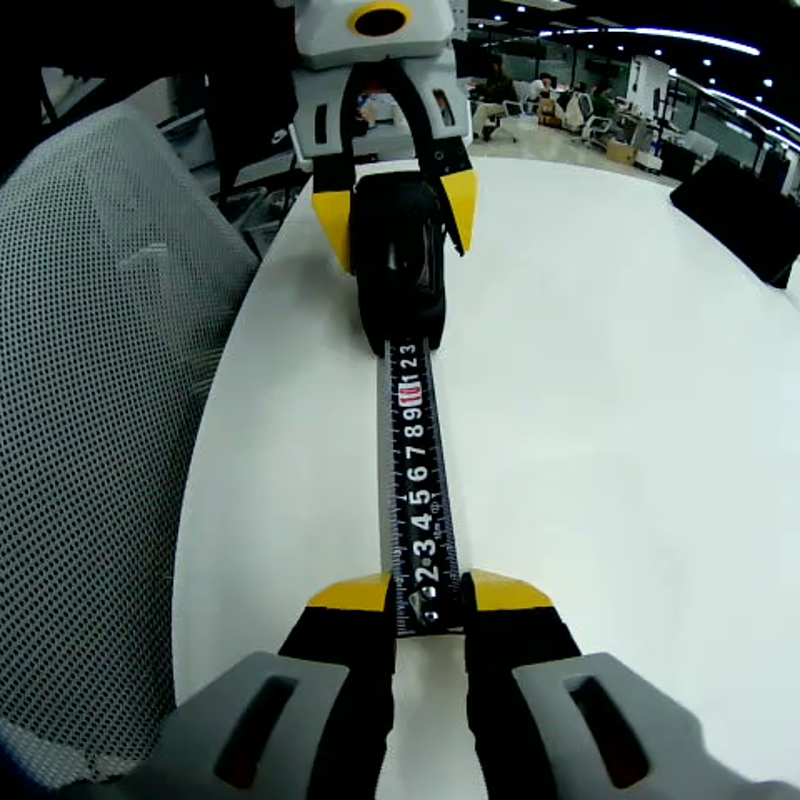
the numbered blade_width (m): 0.022
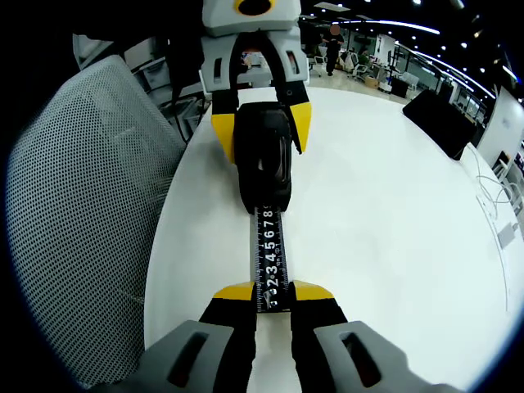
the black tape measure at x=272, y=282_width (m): 0.023
